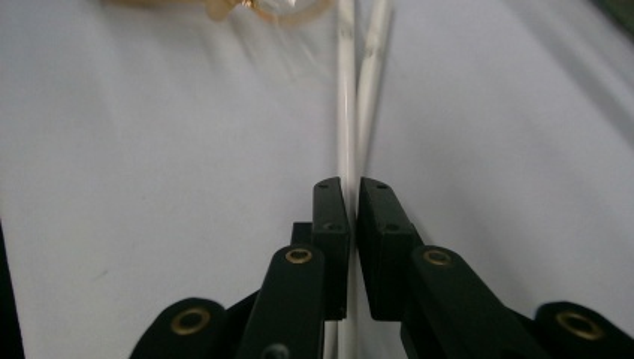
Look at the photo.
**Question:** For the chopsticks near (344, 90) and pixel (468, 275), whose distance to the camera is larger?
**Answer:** chopsticks near (344, 90)

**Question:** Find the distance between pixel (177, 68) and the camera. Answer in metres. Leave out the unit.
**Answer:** 0.144

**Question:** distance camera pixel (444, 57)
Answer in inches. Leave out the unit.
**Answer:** 5.5

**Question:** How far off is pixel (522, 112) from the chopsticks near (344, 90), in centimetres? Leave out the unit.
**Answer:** 7.2

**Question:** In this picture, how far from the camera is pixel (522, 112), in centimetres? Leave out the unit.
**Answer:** 12.9

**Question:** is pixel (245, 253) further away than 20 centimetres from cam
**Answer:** No.

